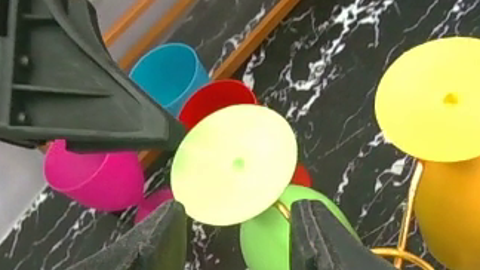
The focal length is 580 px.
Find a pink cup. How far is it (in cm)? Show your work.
Position in the image: (101, 180)
Opposite edges: (44, 169), (142, 185)
Size in pixels = √((142 − 44)² + (185 − 169)²) = 99 px
Physical size ≈ 9.9 cm
Depth = focal length × physical size ÷ size in pixels = 580 × 9.9 ÷ 99 = 58.0 cm
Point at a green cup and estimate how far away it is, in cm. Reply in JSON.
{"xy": [262, 235], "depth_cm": 36.3}
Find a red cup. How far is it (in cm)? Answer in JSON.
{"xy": [220, 94], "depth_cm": 56.7}
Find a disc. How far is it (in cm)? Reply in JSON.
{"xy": [451, 101], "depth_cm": 29.7}
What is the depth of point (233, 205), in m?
0.31
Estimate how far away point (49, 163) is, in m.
0.59
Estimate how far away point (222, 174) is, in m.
0.32
